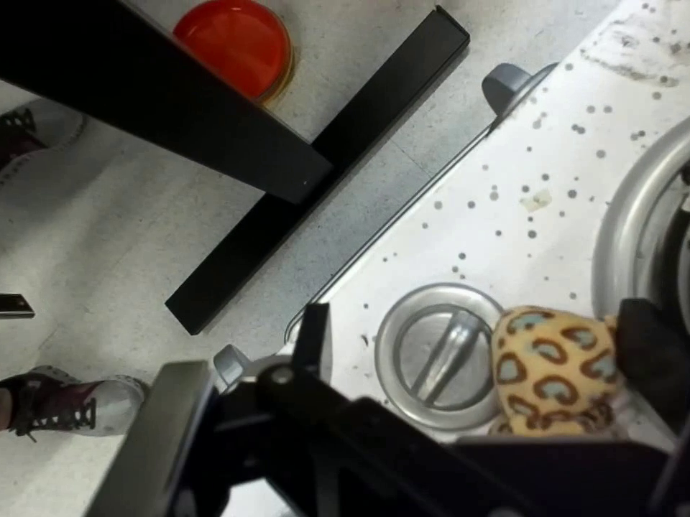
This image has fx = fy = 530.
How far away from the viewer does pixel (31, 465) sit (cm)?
About 91.9 cm from the camera.
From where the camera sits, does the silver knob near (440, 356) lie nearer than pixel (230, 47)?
yes
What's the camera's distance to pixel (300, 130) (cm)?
Its depth is about 83.8 cm.
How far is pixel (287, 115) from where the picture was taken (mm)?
It's 846 mm away.
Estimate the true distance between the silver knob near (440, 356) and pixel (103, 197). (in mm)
About 876 mm.
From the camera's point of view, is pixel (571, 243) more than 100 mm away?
yes
